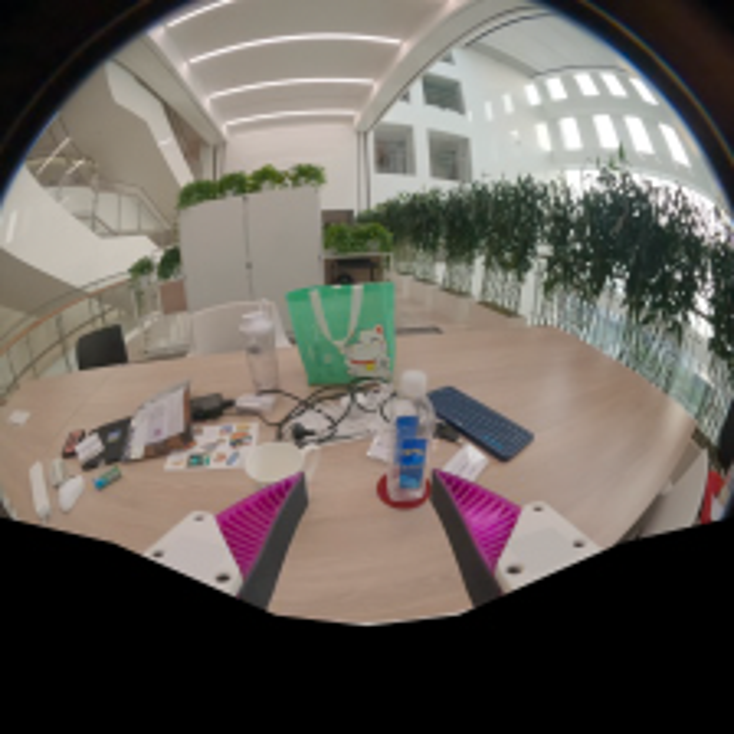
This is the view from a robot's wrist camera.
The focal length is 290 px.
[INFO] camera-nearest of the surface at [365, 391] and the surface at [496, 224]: surface at [365, 391]
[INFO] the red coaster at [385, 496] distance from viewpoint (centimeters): 43.1
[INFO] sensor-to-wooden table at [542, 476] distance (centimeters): 42.9
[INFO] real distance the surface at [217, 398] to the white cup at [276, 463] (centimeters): 37.8
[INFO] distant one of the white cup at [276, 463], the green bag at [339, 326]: green bag
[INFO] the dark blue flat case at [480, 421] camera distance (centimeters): 58.9
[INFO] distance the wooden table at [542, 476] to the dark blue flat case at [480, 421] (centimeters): 19.7
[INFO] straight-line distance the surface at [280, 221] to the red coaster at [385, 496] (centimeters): 291.1
